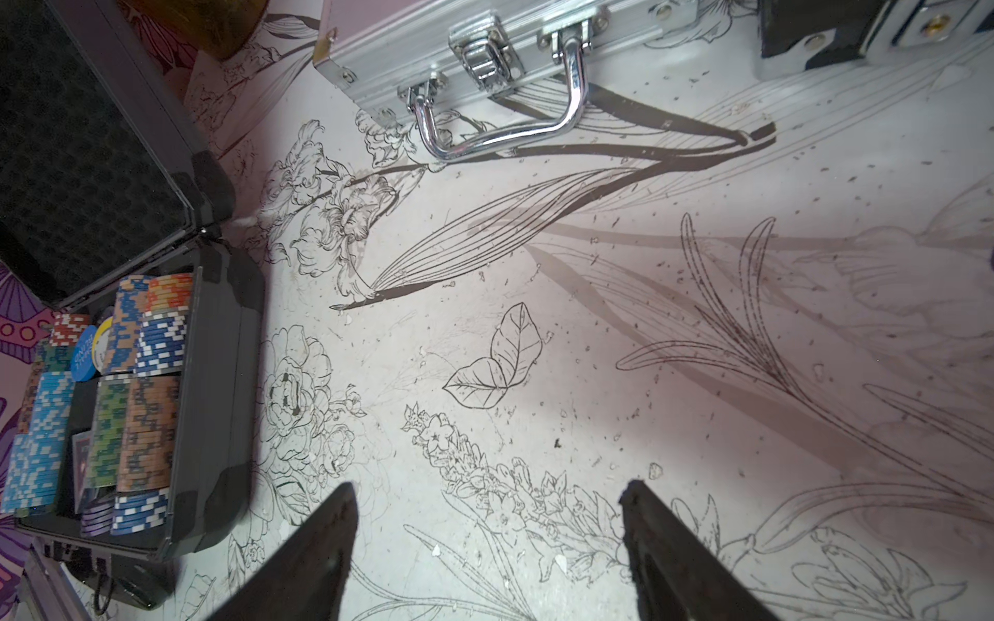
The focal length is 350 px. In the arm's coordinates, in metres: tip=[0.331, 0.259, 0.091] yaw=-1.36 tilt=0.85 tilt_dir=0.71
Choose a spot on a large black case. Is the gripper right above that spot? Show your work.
Large black case: at (115, 186)
Where the gripper would land: (571, 462)
Offset right in the image ~ -0.346 m
Offset up in the image ~ 0.186 m
Image right, in the arm's axes = (cos(yaw), sin(yaw)) = (cos(-1.36), sin(-1.36)) = (0.209, -0.978)
Image up, in the arm's axes = (-sin(yaw), cos(yaw)) = (0.978, 0.209)
Move = offset right * image right + offset up * image up = -0.346 * (0.209, -0.978) + 0.186 * (0.978, 0.209) = (0.110, 0.377) m
New position = tip + move = (0.331, 0.259) + (0.110, 0.377) = (0.441, 0.636) m
Distance to move = sqrt(0.110**2 + 0.377**2) = 0.393 m
Lined up (within 0.02 m)? 0.393 >= 0.02, so no
